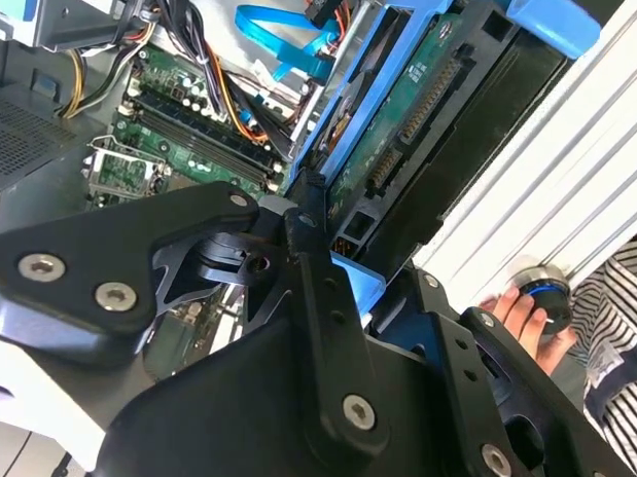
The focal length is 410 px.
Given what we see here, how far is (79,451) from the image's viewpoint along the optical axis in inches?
2.55

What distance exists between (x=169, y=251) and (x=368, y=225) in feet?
0.193

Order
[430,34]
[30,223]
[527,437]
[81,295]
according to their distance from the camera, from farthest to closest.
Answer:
[30,223]
[430,34]
[527,437]
[81,295]

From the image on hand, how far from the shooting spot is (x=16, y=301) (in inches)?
2.38

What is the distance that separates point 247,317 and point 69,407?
50mm

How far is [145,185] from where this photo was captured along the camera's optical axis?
411mm

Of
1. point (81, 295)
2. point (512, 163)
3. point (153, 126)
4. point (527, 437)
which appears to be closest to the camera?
point (81, 295)

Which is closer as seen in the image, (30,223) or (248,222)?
(248,222)

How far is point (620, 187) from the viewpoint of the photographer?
416 mm

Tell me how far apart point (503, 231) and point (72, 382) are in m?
0.459

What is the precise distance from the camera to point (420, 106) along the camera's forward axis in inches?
4.27

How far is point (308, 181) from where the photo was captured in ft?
0.491

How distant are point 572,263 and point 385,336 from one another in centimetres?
43.7

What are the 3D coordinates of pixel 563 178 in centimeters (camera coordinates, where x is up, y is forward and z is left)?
(6.2, 41.5, -25.2)

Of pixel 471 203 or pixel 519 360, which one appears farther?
pixel 471 203

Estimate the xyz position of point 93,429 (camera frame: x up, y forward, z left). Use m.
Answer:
(-0.029, 0.061, 0.034)

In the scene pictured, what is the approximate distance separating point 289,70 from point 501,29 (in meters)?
0.234

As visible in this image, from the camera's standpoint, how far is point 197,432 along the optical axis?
0.192ft

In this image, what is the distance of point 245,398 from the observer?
6.7 cm

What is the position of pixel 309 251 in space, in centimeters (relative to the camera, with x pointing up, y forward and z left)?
(-0.3, 10.6, 0.2)

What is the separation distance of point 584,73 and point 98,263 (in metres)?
0.431

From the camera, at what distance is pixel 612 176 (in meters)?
0.410

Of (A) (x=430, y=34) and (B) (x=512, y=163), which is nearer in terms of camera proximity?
(A) (x=430, y=34)
